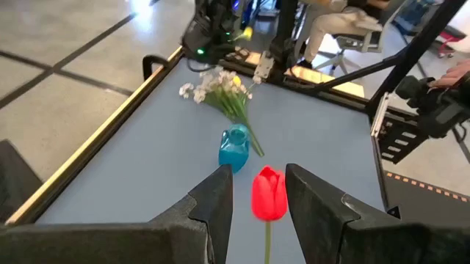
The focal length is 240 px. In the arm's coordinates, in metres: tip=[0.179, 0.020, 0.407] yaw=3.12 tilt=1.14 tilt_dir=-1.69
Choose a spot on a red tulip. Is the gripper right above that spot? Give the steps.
Red tulip: pixel (269, 193)
Where the gripper would land: below the picture
Offset right in the picture ≈ 0.033 m
Offset up in the picture ≈ 0.043 m
Picture right, in the arm's axes = (cos(yaw), sin(yaw)) = (cos(3.12), sin(3.12)) = (-1.000, 0.022)
Picture up, in the arm's axes = (-sin(yaw), cos(yaw)) = (-0.022, -1.000)
Move = offset right · picture right + offset up · picture up = 0.033 · (-1.000, 0.022) + 0.043 · (-0.022, -1.000) = (-0.034, -0.042) m
New position = tip + move = (0.179, 0.020) + (-0.034, -0.042) = (0.145, -0.022) m
Distance to move = √((-0.034)² + (-0.042)²) = 0.054 m
Lined up (within 0.02 m)? 0.054 ≥ 0.02, so no
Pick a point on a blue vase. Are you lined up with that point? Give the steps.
Blue vase: pixel (235, 147)
Where the gripper would land: below the picture
Offset right in the picture ≈ 0.046 m
Offset up in the picture ≈ 0.290 m
Picture right, in the arm's axes = (cos(yaw), sin(yaw)) = (cos(3.12), sin(3.12)) = (-1.000, 0.022)
Picture up, in the arm's axes = (-sin(yaw), cos(yaw)) = (-0.022, -1.000)
Move = offset right · picture right + offset up · picture up = 0.046 · (-1.000, 0.022) + 0.290 · (-0.022, -1.000) = (-0.052, -0.289) m
New position = tip + move = (0.179, 0.020) + (-0.052, -0.289) = (0.127, -0.269) m
Distance to move = √((-0.052)² + (-0.289)²) = 0.294 m
Lined up (within 0.02 m)? 0.294 ≥ 0.02, so no
